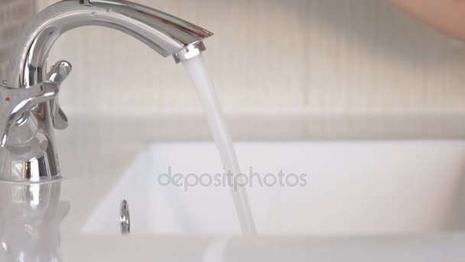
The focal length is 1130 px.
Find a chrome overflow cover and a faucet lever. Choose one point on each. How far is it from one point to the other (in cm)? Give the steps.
Chrome overflow cover: pixel (125, 217), depth ≈ 88.2 cm
Faucet lever: pixel (54, 103), depth ≈ 92.6 cm
Gap in the image plane ≈ 10.9 cm
Depth gap = 92.6 - 88.2 = 4.4 cm
Straight-line distance = √(gap in the image plane² + depth gap²) = √(10.9² + 4.4²) = 11.8 cm
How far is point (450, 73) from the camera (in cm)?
128.9
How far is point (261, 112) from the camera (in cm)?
129.4
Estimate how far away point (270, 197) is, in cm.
113.8
